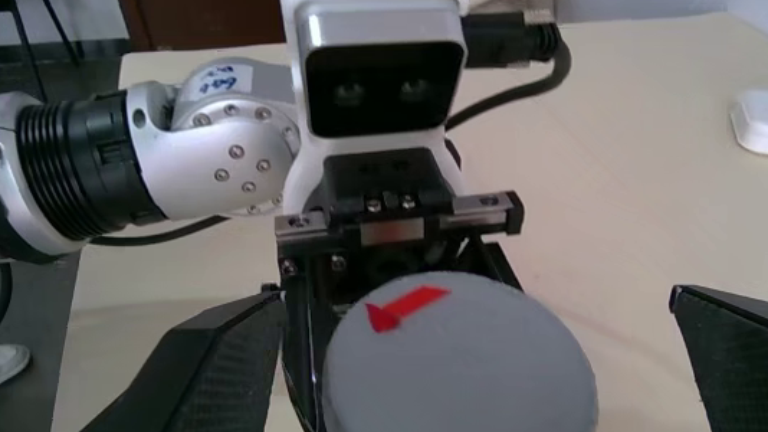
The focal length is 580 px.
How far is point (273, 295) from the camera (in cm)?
9.7
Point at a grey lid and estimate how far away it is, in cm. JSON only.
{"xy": [462, 412], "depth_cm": 8.8}
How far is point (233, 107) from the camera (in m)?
0.22
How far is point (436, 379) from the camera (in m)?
0.09
